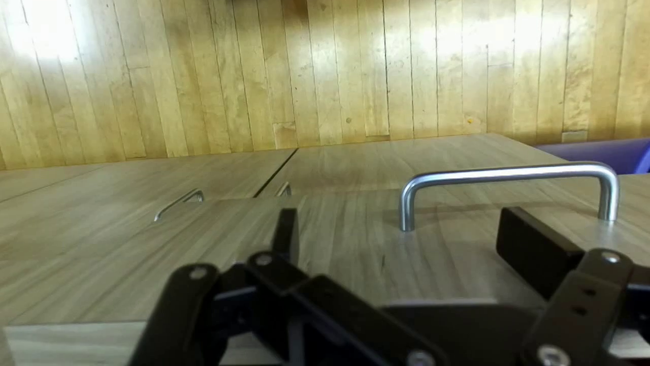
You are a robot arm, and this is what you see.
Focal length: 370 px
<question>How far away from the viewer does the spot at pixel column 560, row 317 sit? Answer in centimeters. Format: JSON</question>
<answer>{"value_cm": 7.9}</answer>
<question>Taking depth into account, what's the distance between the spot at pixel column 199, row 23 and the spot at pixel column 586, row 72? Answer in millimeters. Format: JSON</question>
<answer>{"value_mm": 901}</answer>
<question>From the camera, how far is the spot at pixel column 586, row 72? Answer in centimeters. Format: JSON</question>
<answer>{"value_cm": 84.0}</answer>
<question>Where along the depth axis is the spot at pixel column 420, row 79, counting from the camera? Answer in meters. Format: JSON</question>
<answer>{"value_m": 0.875}</answer>
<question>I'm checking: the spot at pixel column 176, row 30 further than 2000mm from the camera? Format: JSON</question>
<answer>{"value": false}</answer>
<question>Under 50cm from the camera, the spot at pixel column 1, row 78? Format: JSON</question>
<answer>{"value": false}</answer>
